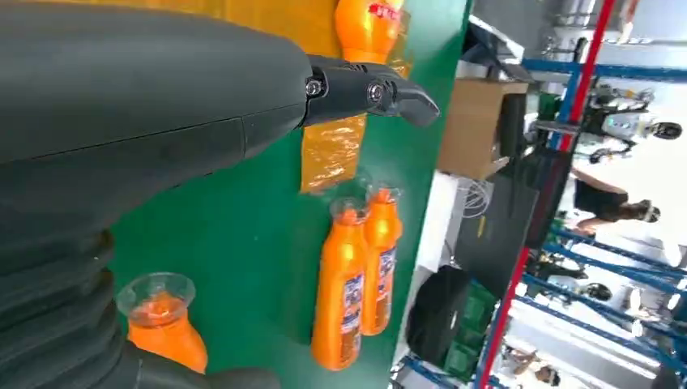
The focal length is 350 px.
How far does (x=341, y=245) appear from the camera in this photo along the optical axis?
48.3 centimetres

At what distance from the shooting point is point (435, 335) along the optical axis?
35.41 inches

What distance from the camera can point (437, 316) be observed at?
34.66 inches

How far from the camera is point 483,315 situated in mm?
2159

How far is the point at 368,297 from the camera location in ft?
1.849

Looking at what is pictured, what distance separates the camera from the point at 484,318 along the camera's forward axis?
2162 millimetres

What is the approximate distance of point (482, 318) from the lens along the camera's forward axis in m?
2.163

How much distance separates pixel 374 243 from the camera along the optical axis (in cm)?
53.8
